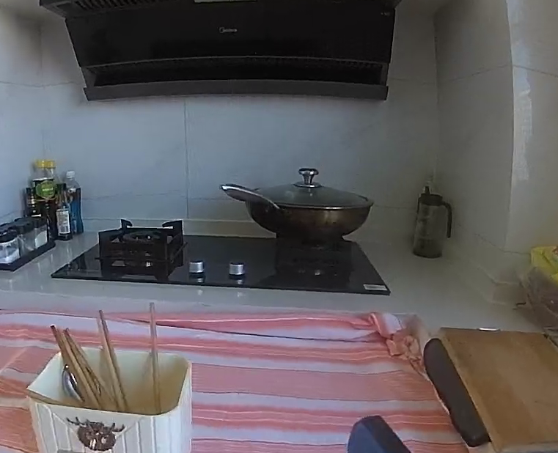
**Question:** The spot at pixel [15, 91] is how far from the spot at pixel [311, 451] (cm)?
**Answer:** approx. 123.1 centimeters

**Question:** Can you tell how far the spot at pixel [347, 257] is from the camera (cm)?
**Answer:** approx. 106.5 centimeters

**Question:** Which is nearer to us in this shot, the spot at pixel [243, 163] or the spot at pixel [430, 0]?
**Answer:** the spot at pixel [430, 0]

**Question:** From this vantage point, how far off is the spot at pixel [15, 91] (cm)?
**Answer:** approx. 112.9 centimeters

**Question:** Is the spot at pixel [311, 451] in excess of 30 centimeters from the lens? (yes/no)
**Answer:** yes

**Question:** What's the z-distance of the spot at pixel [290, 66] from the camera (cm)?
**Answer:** approx. 119.8 centimeters

